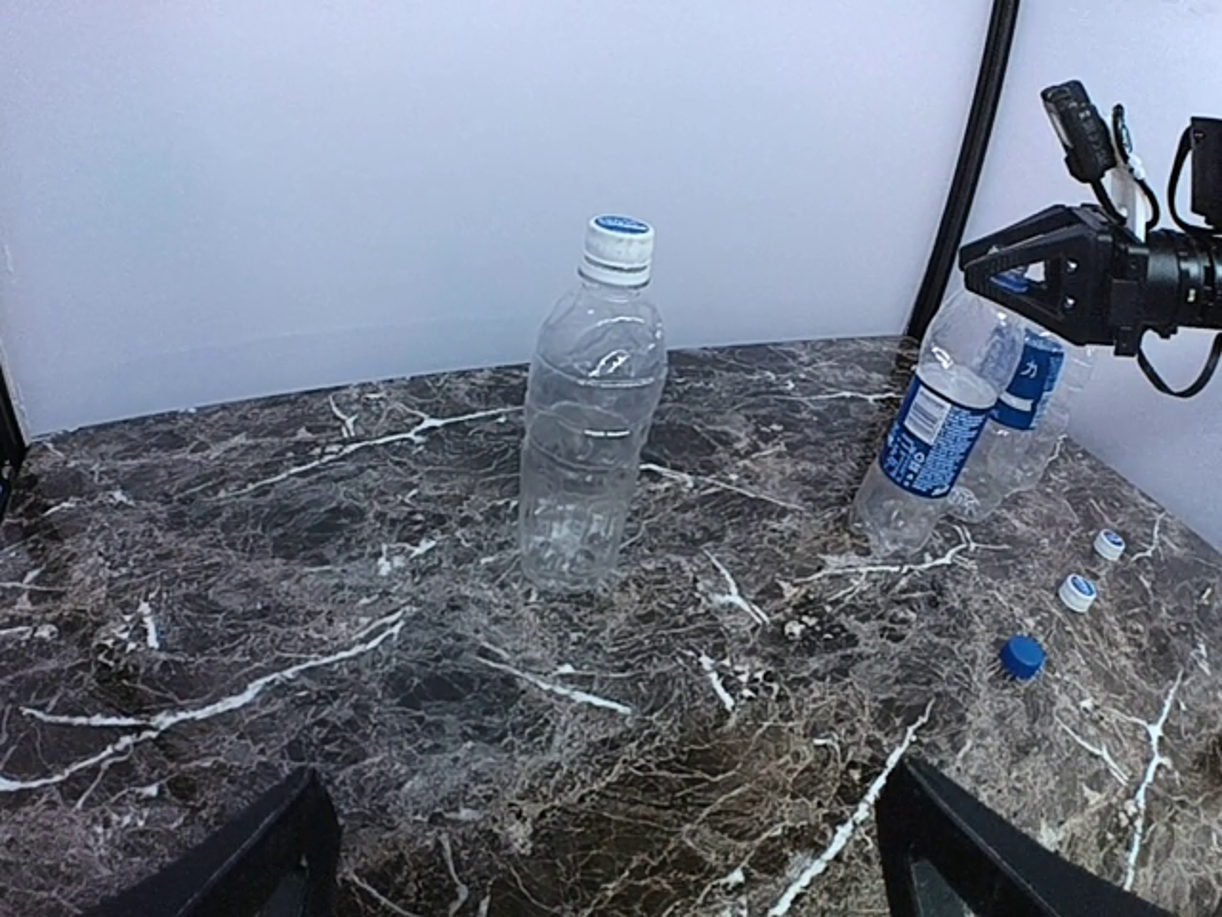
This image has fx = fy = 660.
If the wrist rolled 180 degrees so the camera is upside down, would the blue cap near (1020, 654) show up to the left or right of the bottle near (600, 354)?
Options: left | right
left
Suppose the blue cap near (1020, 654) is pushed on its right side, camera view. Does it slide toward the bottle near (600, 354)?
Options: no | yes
yes
